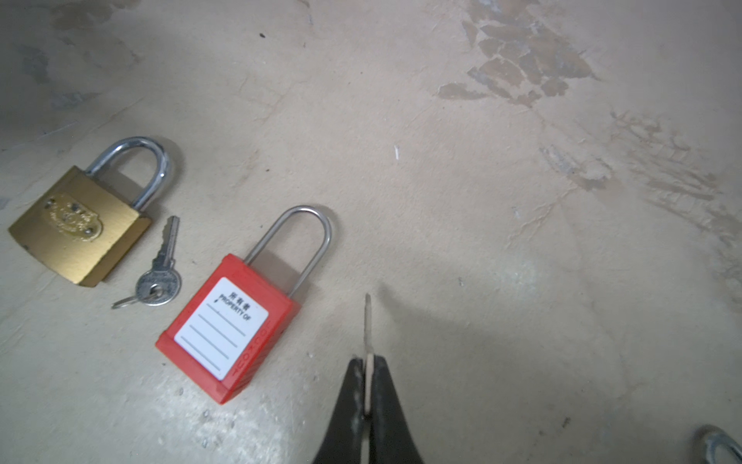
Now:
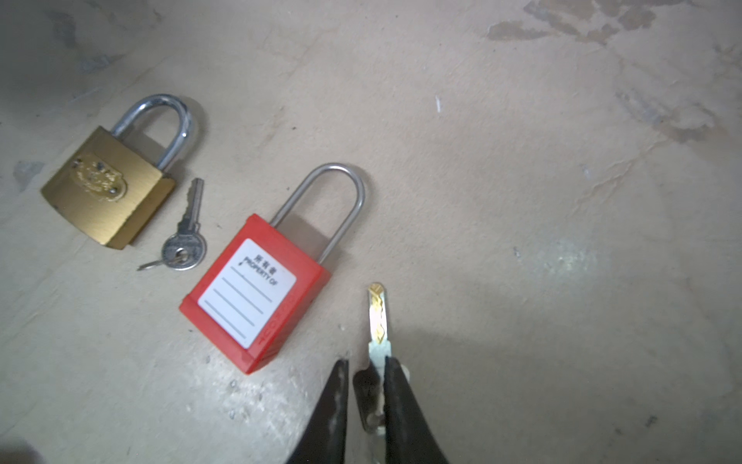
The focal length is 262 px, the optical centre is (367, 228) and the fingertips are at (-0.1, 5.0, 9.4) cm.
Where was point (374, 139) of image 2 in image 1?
[341, 182]
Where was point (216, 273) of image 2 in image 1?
[192, 310]
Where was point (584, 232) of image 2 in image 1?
[515, 264]
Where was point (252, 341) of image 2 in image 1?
[227, 373]
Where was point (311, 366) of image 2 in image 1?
[281, 392]
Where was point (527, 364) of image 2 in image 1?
[470, 379]
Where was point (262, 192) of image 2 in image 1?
[237, 229]
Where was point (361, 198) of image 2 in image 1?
[328, 237]
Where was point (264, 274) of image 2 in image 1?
[238, 310]
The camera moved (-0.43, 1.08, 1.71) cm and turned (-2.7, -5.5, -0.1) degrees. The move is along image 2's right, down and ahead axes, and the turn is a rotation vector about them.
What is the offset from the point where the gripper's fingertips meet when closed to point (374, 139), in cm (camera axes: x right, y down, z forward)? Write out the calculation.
In image 1: (341, 182)
Lens distortion: small
Corrected for the turn = (341, 182) rotated by (2.7, 5.5, 0.1) degrees = (366, 169)
Parallax in y = 169 - 139 = 30 px
Pixels from centre = 169 - 228 = -59 px
Depth = (focal length · move down - pixels from centre · move ahead) / parallax = (262 · 1.08 - (-59) · 1.71) / 30 = (282.96 - (-100.89)) / 30 = 383.85 / 30 = 12.8 cm
Right of the camera ≈ 0.4 cm
Down from the camera ≈ -4.1 cm
From the fingertips = (right, down, depth) - fingertips = (0.4, -4.1, 12.8) - (-0.1, 5.0, 9.4) = (0.5, -9.1, 3.4) cm
Between the fingers? no
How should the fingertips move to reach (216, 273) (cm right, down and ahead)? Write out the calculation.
In image 1: (192, 310)
Lens distortion: small, but non-square pixels can throw off triangulation
Estimated depth ≈ 10.3 cm
Right of the camera ≈ -5.9 cm
Down from the camera ≈ 1.6 cm
From the fingertips = (right, down, depth) - fingertips = (-5.9, 1.6, 10.3) - (-0.1, 5.0, 9.4) = (-5.8, -3.4, 0.9) cm
Between the fingers? no
